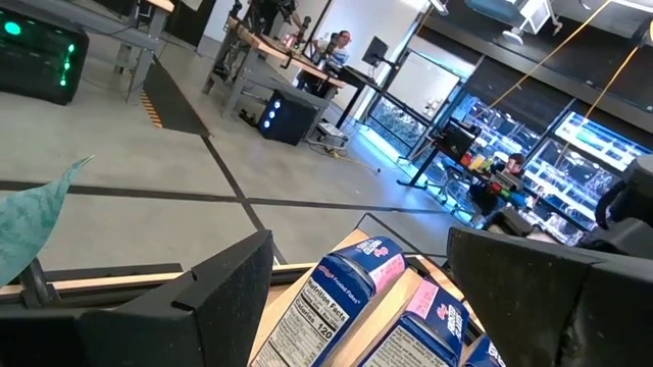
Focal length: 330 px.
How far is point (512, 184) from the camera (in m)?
3.320
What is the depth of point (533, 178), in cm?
347.9
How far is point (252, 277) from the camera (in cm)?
8.6
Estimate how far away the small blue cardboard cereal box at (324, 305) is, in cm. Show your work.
Actual size ~ 4.0 cm
Opposite edges: (303, 286), (348, 327)
Size in pixels = sqrt((348 - 303)**2 + (327 - 286)**2) = 61 px
Depth = focal length * actual size / size in pixels = 330 * 4.0 / 61 = 21.6 cm
